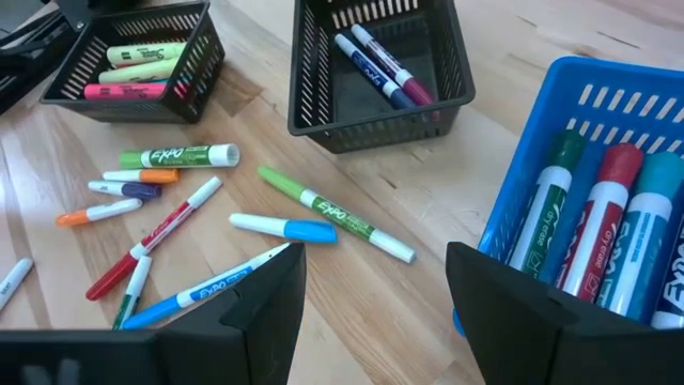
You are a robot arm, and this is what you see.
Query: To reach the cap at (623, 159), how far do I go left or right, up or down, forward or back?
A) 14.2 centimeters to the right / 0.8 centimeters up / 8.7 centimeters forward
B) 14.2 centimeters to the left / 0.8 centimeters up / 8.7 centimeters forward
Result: A)
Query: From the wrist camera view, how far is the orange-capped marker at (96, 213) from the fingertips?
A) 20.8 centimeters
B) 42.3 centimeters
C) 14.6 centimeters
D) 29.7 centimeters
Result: D)
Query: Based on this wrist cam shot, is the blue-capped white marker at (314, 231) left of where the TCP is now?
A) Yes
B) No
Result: A)
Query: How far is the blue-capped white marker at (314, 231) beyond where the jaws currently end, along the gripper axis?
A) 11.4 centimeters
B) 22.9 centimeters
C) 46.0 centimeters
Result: A)
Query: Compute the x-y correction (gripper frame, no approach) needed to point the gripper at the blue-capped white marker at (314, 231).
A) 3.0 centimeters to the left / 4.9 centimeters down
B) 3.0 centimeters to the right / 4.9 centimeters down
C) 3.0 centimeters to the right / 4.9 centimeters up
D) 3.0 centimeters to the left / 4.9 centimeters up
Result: A)
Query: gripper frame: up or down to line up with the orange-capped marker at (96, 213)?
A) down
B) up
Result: A)
